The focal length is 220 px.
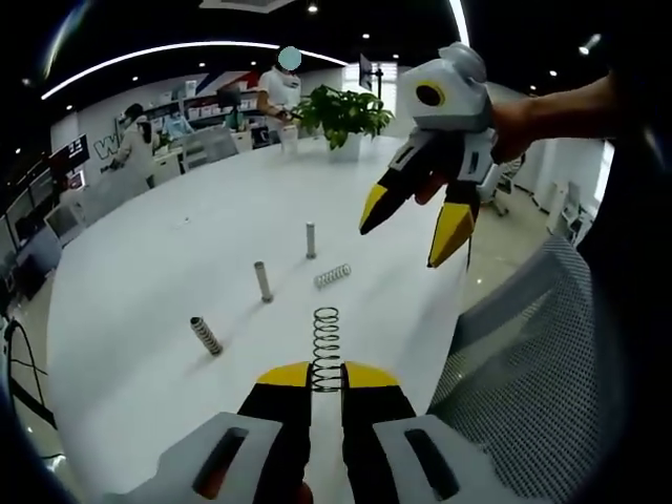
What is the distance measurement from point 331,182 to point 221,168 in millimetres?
587

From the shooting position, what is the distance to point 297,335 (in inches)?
9.28

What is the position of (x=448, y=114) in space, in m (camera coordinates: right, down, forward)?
(0.101, -0.125, 0.138)

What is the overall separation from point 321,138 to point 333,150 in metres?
0.81

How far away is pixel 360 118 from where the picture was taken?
2.292ft

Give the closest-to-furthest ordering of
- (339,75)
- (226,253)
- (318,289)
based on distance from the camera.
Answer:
(318,289)
(226,253)
(339,75)

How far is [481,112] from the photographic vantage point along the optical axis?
0.12 meters

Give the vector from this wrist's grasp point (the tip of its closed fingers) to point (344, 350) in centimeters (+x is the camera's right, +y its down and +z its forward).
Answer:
(1.2, 3.5, 10.6)

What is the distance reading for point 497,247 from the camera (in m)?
1.81

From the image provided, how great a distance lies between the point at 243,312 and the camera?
0.26m

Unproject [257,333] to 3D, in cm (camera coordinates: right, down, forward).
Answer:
(-8.3, 8.1, 23.5)

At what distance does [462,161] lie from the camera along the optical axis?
155 mm

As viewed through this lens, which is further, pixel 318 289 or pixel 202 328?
pixel 318 289

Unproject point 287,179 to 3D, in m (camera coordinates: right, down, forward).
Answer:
(-0.136, -0.264, 0.660)

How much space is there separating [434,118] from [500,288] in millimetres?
196

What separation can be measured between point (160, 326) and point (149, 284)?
0.366 ft

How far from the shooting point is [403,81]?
0.14 metres

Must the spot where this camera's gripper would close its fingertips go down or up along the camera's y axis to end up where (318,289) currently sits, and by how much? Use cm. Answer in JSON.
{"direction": "up", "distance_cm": 2.3}

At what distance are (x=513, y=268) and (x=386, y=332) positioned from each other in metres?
2.12

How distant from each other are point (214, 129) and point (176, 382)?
2.98m

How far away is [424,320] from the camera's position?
0.25 metres

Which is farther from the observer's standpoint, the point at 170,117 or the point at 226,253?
the point at 170,117

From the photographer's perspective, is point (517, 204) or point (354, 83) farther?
point (354, 83)

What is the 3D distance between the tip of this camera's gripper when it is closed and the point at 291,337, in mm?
130

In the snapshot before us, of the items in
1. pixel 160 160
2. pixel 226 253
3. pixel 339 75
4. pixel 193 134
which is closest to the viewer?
pixel 226 253

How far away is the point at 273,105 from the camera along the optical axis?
1333 mm

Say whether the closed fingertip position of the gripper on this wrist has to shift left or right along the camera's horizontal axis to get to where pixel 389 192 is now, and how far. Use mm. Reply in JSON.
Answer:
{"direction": "right", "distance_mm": 50}
